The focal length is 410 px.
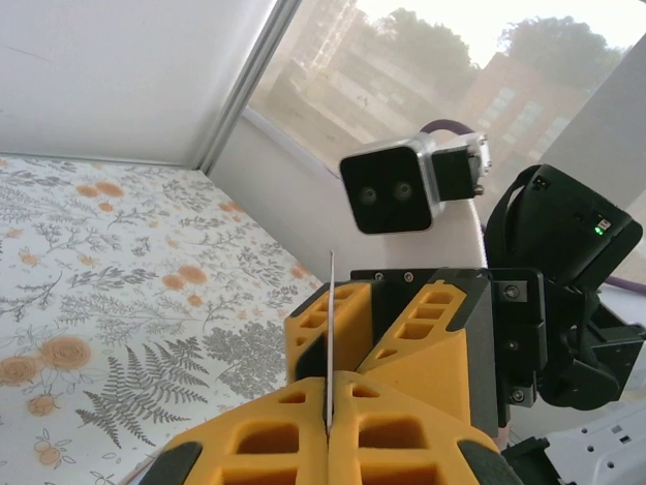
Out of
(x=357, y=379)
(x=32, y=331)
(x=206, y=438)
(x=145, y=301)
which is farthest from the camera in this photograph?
(x=145, y=301)

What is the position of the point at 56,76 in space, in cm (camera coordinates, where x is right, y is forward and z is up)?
(-39.7, 59.8, 24.8)

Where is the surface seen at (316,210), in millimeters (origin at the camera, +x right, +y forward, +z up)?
(-13, 874, 69)

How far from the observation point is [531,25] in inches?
26.43

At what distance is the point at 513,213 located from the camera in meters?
0.239

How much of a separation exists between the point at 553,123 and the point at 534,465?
53.6 centimetres

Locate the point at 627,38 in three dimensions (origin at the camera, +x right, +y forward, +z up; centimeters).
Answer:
(46.7, 62.3, 31.2)

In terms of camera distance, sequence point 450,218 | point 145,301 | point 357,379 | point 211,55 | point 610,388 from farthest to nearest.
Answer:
point 211,55 > point 145,301 > point 610,388 > point 450,218 > point 357,379

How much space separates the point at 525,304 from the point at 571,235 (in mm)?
72

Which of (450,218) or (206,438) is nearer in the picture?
(206,438)

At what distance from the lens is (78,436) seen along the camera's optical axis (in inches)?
12.58

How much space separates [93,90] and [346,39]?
18.57 inches

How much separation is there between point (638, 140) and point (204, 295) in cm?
68.6

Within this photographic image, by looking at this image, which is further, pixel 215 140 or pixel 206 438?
pixel 215 140

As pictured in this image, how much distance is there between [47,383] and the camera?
0.340m

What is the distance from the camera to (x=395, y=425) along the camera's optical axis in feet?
0.233

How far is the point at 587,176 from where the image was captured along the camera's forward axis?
65.4cm

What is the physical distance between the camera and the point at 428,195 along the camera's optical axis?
0.594 feet

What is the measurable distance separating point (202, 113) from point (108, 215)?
1.254 ft

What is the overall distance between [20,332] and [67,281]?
85 millimetres

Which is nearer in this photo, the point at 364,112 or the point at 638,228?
the point at 638,228

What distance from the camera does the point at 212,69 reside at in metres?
0.810

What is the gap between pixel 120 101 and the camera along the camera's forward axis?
706 mm
